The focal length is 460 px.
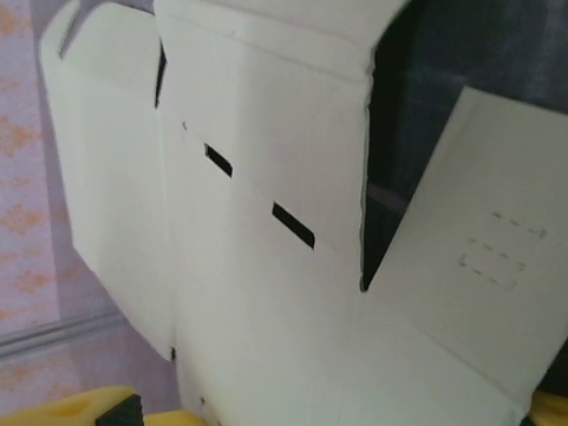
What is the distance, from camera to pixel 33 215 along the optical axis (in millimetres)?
674

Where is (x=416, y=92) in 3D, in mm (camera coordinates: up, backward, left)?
(26, -99, -29)

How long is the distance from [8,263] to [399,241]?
767 mm

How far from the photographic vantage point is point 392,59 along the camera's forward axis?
0.340 ft

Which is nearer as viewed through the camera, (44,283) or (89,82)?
(89,82)

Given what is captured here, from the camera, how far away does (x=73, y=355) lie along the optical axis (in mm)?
760

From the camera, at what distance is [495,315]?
0.074 metres

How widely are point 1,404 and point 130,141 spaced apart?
2.447 ft

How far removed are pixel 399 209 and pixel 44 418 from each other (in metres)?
0.082

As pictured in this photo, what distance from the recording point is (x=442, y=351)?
83 mm

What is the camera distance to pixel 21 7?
494mm

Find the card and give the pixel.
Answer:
(285,308)

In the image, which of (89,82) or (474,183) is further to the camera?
(89,82)

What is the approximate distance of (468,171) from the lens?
0.079m

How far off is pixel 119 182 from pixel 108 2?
105mm

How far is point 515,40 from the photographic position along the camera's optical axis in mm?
79

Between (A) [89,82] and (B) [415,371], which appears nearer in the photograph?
(B) [415,371]

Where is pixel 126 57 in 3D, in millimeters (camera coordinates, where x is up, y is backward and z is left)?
(73, -223, 73)
